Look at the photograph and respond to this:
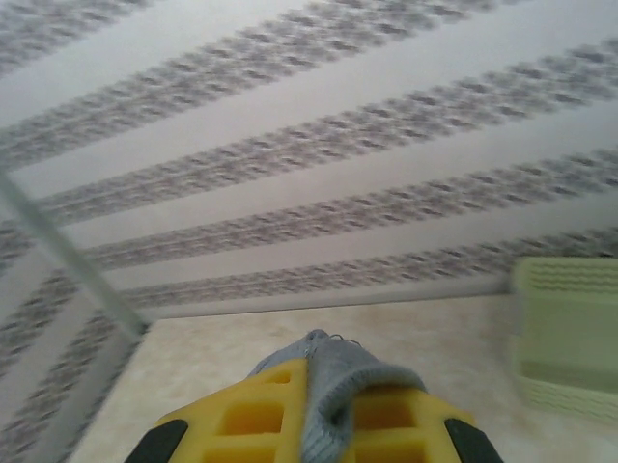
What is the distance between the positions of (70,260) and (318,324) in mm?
554

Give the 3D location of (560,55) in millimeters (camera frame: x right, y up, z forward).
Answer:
(281, 201, 419)

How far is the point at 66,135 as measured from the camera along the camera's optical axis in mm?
632

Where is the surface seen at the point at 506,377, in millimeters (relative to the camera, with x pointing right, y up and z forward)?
(280, -202, 535)

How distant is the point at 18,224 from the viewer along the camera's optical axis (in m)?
0.738

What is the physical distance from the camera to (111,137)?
61.7 centimetres

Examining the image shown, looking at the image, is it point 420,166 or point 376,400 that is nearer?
point 376,400

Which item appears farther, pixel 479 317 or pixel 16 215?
pixel 16 215

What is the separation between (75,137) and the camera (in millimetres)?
629

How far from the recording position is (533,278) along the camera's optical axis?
0.579 m

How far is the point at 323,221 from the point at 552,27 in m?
0.390

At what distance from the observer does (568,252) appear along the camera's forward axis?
58.1 centimetres

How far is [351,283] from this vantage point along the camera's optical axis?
0.720 m

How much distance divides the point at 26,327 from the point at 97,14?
0.586 m

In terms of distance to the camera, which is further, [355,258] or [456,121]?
[355,258]

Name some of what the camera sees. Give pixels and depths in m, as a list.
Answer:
- basket (568,328): 0.550 m

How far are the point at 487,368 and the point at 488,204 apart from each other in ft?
0.796

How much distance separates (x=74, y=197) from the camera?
721 millimetres
